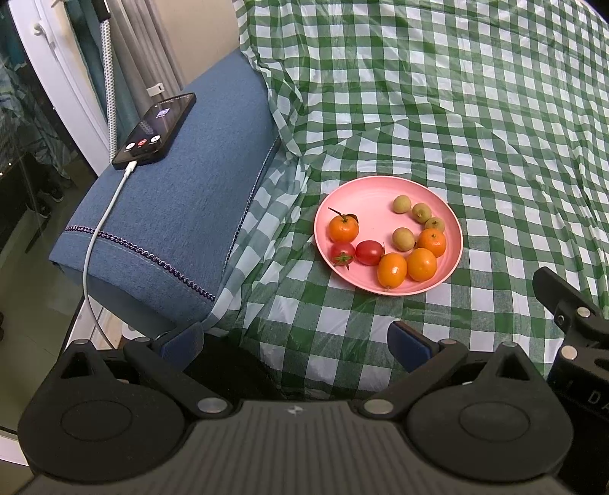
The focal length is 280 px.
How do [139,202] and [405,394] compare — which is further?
[139,202]

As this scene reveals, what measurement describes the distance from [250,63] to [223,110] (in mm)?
193

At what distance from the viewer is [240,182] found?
366 millimetres

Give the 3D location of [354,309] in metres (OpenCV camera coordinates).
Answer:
(0.066, 0.064, 0.313)

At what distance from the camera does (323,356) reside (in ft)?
0.96

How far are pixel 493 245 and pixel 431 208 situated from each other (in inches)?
4.27

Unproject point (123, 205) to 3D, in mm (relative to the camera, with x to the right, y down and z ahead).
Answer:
(-172, -47, 241)

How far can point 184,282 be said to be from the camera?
0.25 m

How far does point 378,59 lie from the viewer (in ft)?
1.65

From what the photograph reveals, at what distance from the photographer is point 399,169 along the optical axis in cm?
44.6

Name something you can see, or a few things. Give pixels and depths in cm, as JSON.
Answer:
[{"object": "stem", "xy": [344, 217], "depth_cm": 35.3}, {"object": "phone", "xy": [155, 131], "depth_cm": 29.8}, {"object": "blue cushioned armrest", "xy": [179, 213], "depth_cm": 26.3}, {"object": "pink plate", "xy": [365, 190], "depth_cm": 40.4}]

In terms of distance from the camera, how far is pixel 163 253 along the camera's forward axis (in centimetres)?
24.0

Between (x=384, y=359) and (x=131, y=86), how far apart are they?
35.02 inches

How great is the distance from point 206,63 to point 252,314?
93.9cm

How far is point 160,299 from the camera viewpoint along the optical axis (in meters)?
0.23

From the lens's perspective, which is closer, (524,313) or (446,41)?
(524,313)

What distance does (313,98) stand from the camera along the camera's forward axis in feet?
1.81

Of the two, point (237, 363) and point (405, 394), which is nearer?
point (405, 394)
